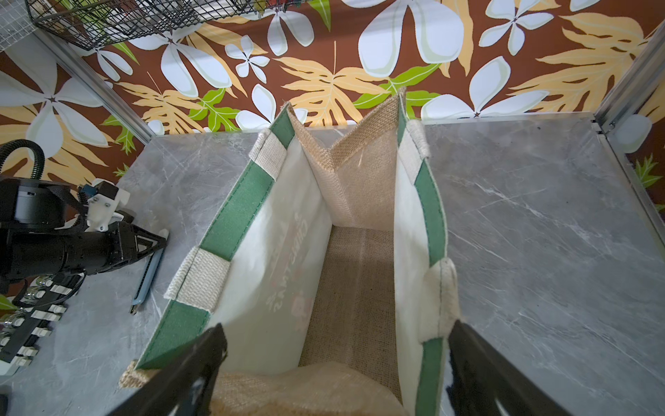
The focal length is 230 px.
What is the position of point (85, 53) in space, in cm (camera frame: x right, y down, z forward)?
(-62.2, -36.4, 59.0)

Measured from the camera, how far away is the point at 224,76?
22.29 inches

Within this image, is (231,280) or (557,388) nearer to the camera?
(231,280)

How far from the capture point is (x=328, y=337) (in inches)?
13.01

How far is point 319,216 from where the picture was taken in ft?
1.177

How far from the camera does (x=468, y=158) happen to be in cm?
44.6

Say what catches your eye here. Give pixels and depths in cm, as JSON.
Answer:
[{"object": "art knife", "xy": [148, 278], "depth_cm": 45.7}]

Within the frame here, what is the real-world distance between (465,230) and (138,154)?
3.178ft

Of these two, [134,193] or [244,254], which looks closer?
[244,254]

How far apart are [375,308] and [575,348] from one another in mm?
234

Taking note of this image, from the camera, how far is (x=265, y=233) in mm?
234

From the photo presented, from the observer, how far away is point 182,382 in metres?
0.074

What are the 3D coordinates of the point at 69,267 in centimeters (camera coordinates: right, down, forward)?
(-38.9, 8.3, 34.6)

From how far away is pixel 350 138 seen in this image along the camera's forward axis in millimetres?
232

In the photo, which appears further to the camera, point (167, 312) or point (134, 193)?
point (134, 193)

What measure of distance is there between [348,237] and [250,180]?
0.225 m

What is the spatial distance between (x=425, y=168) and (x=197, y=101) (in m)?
0.693

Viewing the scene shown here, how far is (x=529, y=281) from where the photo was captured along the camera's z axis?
1.053 ft
